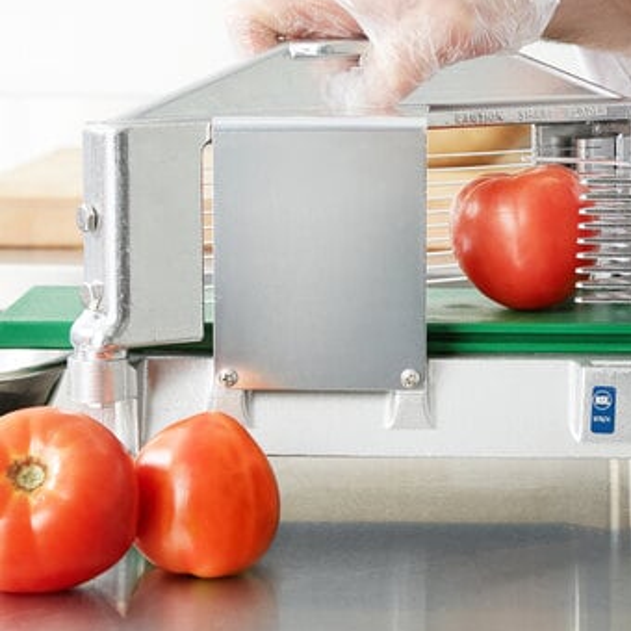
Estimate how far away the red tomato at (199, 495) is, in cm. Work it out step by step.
Opposite edges: (208, 411), (208, 580)
Physical size ≈ 7.6 cm
Size in the image = 580 - 411 = 169 px
Focal length ≈ 2620 px
Distance = focal length * physical size / size in the image = 2620 * 7.6 / 169 = 117.8 cm
